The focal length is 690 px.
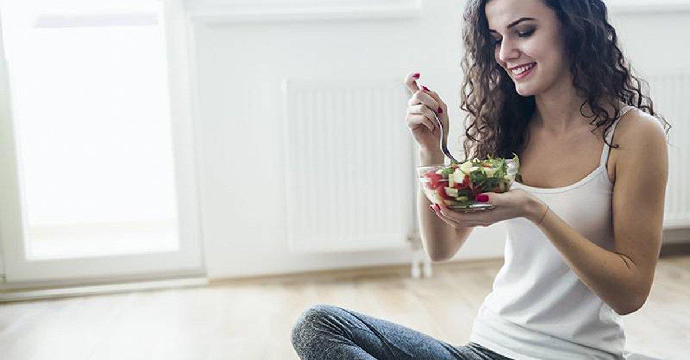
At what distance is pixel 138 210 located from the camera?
2.77m

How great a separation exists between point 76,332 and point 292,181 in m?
0.84

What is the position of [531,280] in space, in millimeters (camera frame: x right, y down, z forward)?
(289, 157, 1077)

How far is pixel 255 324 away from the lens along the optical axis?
2.07 metres

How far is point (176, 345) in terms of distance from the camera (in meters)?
1.92

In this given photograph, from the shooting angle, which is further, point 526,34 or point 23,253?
point 23,253

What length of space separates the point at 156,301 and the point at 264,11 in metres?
1.05

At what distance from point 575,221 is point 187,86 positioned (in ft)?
5.81

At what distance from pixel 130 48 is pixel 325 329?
5.82 feet

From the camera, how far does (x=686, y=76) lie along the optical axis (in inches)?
99.7

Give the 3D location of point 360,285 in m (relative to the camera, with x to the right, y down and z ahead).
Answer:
(0.06, 0.37, 2.44)

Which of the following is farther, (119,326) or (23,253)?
(23,253)

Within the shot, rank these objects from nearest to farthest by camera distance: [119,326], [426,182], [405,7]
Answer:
1. [426,182]
2. [119,326]
3. [405,7]

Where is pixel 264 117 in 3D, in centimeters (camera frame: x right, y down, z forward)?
(-29, -22, 247)

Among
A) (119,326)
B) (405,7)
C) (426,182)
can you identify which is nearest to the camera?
(426,182)

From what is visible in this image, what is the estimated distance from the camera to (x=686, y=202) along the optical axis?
261 centimetres

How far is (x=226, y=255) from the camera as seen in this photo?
8.23 ft

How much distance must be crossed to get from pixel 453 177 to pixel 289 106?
1.46 meters

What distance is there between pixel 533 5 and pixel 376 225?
4.82 ft

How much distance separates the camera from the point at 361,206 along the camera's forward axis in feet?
8.03

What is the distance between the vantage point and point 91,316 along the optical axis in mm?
2211

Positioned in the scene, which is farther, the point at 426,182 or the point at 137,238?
the point at 137,238

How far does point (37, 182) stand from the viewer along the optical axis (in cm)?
260
